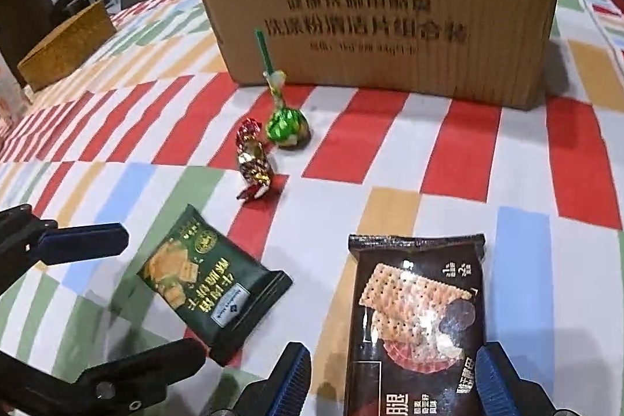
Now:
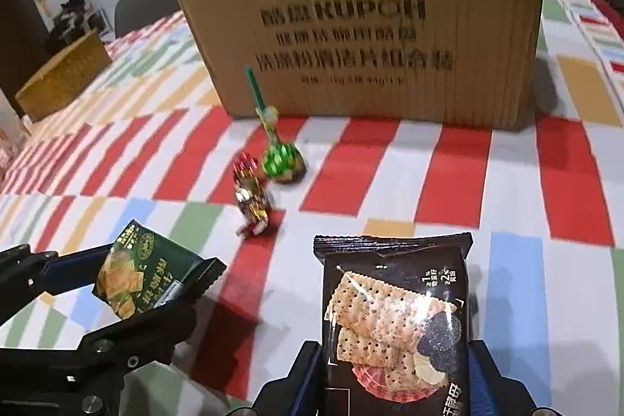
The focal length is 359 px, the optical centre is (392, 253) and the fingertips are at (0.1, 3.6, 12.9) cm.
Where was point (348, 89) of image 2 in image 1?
[358, 57]
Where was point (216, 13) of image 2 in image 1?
out of view
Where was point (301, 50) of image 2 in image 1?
[312, 17]
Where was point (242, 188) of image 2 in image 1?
[244, 152]
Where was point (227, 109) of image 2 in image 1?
[233, 75]
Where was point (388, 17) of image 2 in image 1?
out of view
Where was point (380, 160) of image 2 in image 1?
[387, 130]
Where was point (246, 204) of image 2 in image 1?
[248, 167]
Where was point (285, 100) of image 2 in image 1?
[293, 66]
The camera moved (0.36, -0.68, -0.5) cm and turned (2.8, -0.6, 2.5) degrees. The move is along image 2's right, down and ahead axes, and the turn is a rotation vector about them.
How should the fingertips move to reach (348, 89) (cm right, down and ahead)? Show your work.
Same point in image 1: (358, 57)
Lens distortion: too large to triangulate
Depth ≈ 21.9 cm
Right of the camera ≈ -2.9 cm
Down from the camera ≈ -10.9 cm
Offset = (right, down, depth) - fingertips = (-2.9, -10.9, 21.9) - (0.1, 3.6, 12.9) = (-3.0, -14.5, 9.0) cm
Is that point where the fingertips would close? no
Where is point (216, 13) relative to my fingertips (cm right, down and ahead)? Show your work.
Same point in image 1: out of view, so can't triangulate
Depth ≈ 17.4 cm
Right of the camera ≈ -11.6 cm
Down from the camera ≈ -15.7 cm
Offset = (right, down, depth) - fingertips = (-11.6, -15.7, 17.4) - (0.1, 3.6, 12.9) = (-11.7, -19.3, 4.5) cm
Is that point where the fingertips would close? no
